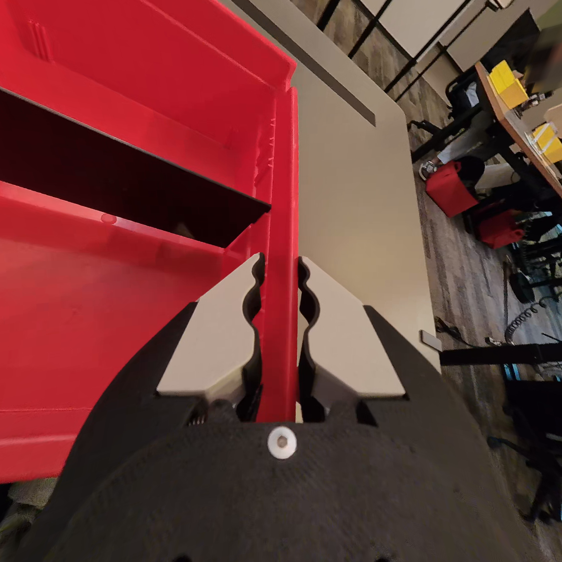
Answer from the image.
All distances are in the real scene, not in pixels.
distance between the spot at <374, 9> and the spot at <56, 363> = 196.2 inches
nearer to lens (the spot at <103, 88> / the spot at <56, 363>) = the spot at <56, 363>
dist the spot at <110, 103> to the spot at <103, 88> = 0.6 inches
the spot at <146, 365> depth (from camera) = 2.7 inches
